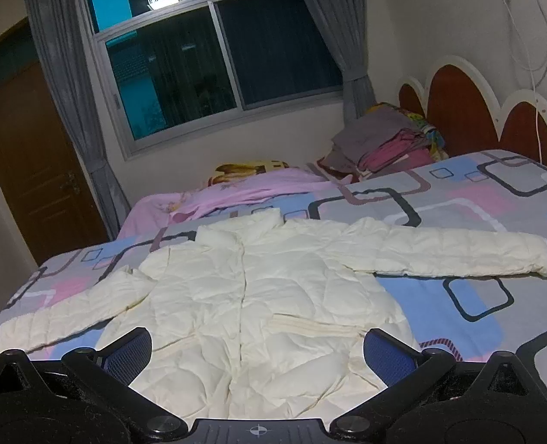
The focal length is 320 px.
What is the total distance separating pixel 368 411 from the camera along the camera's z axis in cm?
5.8

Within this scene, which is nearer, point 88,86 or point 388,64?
point 88,86

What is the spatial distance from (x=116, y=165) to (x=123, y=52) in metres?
0.84

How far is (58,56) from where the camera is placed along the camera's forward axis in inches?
62.79

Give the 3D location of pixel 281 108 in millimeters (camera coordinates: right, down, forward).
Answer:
(58, -795, 2159)

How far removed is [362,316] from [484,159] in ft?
2.74

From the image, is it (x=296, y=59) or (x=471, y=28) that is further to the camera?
(x=296, y=59)

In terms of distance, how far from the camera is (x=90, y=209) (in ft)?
7.08

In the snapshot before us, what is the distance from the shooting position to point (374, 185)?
918 mm

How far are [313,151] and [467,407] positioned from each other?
227.7 cm

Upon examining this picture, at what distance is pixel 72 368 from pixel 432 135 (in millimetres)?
1865

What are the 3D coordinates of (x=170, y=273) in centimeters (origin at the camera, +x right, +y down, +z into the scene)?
(-22.6, 11.1, 67.9)

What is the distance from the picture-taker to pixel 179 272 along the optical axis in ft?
2.20

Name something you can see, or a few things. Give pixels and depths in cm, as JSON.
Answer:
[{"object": "pink blanket", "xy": [259, 190], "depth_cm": 112.7}, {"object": "headboard", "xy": [471, 106], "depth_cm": 135.0}]

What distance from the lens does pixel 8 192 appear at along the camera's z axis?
2004 millimetres

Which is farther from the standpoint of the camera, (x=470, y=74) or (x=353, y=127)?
(x=353, y=127)

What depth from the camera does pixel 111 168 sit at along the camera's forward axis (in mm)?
2117

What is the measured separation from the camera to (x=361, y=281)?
20.29 inches
